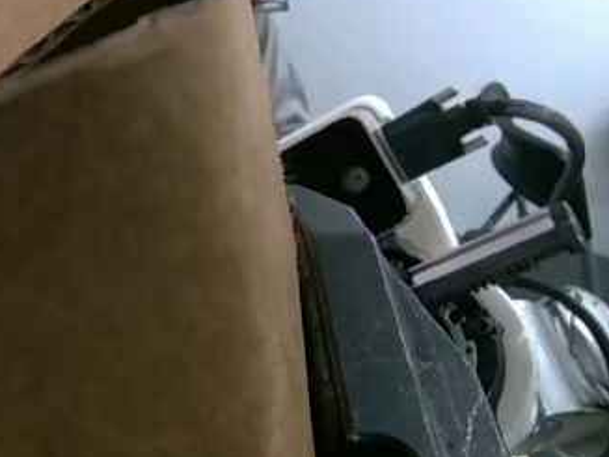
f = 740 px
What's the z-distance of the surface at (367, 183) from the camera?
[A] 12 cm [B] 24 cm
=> B
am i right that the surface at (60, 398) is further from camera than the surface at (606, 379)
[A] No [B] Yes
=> A
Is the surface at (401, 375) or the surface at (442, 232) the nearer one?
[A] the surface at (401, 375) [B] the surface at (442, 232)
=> A
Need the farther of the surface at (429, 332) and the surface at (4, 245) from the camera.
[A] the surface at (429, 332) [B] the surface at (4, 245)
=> A
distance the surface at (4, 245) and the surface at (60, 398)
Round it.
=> 1 cm
